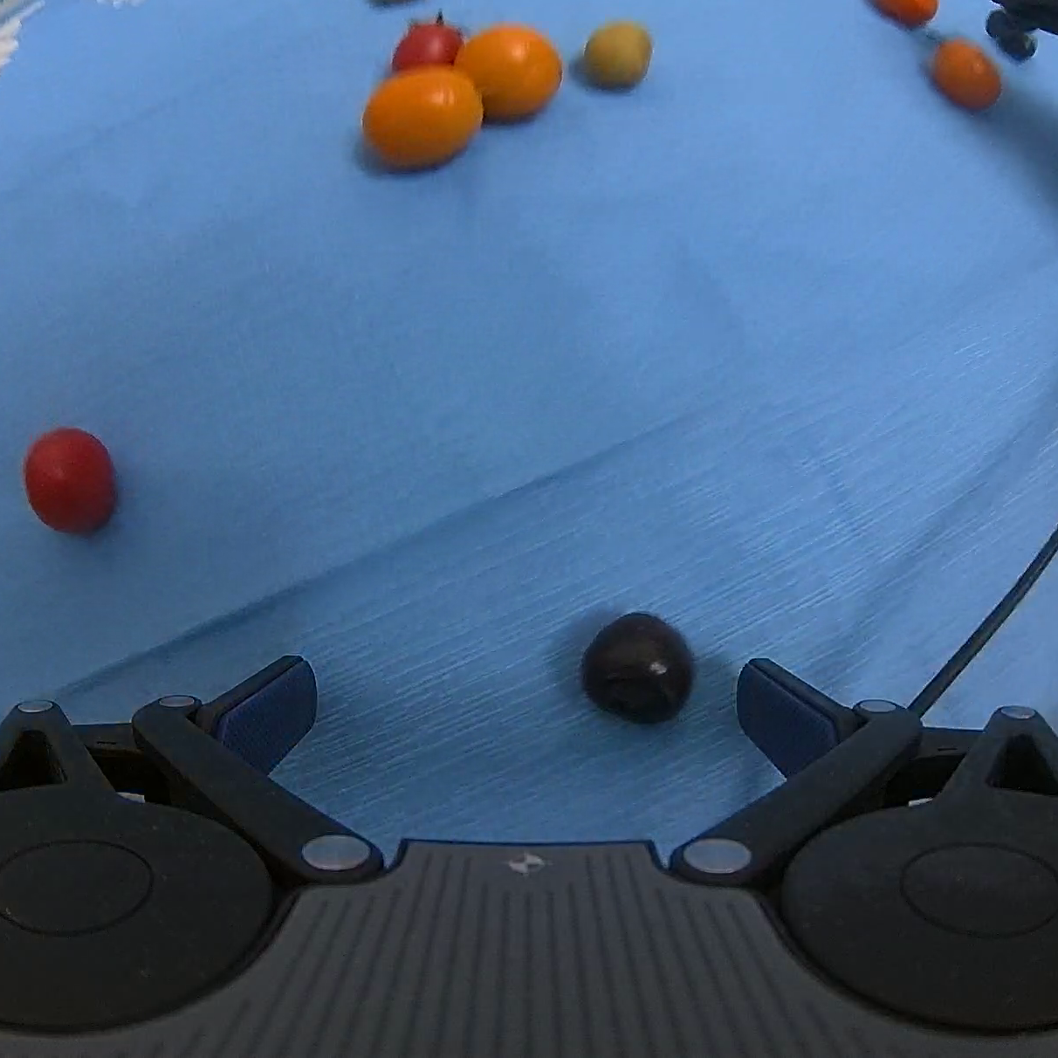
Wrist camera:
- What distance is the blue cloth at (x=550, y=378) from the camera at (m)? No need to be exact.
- The depth is 0.17m.
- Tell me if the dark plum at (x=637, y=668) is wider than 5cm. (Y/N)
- N
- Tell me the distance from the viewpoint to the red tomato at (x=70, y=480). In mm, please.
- 144mm or so.
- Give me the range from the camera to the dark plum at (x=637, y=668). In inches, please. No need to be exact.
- The depth is 5in.
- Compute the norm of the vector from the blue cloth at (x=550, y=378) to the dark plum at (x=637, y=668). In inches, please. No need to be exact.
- Roughly 3in.
